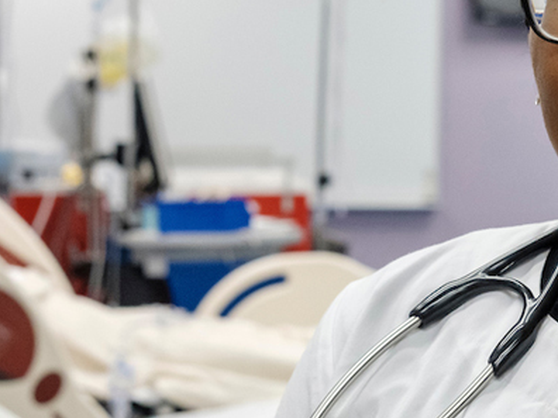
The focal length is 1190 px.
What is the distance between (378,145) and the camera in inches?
236

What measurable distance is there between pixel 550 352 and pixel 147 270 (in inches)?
139

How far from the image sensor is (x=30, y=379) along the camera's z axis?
270 centimetres

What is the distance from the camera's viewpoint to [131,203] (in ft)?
15.0

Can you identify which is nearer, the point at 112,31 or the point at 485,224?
the point at 112,31

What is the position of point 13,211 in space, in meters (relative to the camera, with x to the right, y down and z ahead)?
(-0.92, 0.01, 4.24)

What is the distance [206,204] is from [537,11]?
138 inches

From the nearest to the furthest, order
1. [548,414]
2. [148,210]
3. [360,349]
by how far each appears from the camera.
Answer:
[548,414] < [360,349] < [148,210]

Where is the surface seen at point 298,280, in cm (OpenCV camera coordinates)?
(6, 22, 359)

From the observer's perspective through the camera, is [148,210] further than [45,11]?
No

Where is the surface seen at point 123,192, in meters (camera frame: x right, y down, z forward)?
(-0.58, -0.06, 4.54)

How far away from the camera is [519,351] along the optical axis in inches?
34.3

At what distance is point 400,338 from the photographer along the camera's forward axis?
3.05 feet

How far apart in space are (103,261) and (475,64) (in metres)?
2.45

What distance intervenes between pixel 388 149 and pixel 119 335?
293 centimetres

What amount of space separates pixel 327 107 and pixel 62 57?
1311mm

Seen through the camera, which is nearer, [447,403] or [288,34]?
[447,403]

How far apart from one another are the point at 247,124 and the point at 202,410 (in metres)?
3.14

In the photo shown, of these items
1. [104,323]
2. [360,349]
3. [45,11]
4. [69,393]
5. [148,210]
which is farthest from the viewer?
[45,11]

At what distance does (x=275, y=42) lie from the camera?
592cm

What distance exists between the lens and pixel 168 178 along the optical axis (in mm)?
5180

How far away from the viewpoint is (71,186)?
4.60m

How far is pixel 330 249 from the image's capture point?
15.7ft
